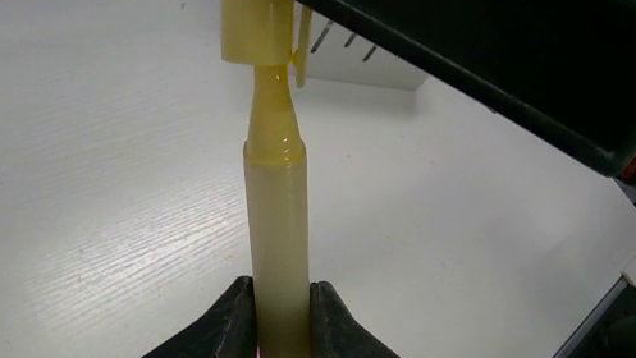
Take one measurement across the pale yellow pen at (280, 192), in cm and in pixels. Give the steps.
True span ≈ 1.4 cm
Opposite edges: (248, 195), (306, 190)
Span in pixels = √((306 − 248)² + (195 − 190)²) = 58 px
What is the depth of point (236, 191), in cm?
43.7
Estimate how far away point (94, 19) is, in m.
0.45
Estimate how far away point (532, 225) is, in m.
0.58
